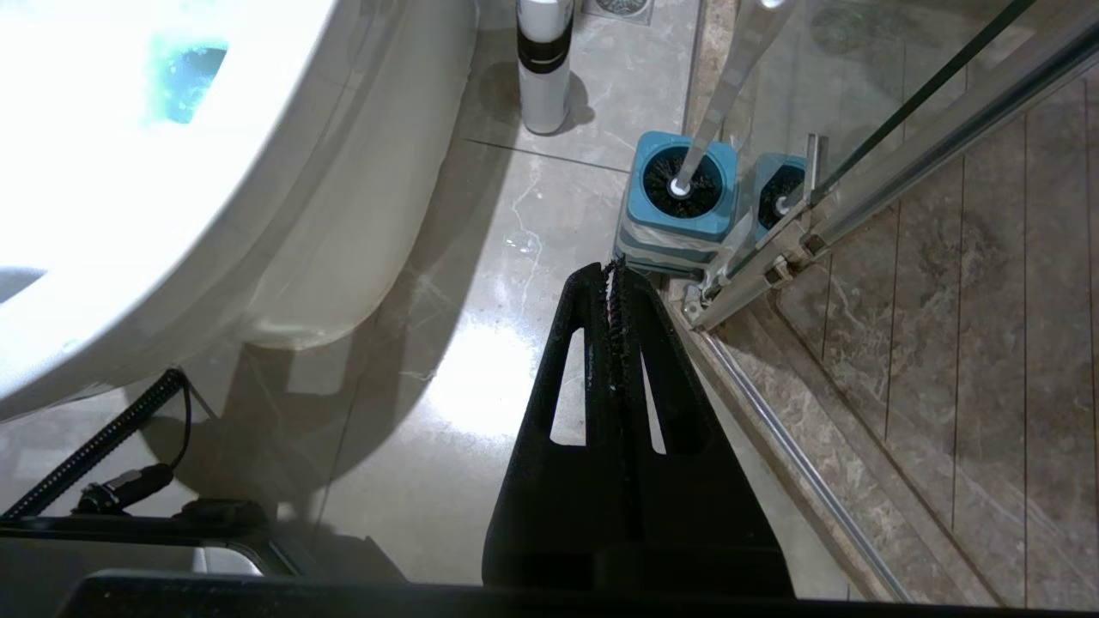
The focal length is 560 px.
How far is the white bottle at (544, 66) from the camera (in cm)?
64.0
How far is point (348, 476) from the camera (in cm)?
64.1
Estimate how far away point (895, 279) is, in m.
0.691
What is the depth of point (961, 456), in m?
0.643
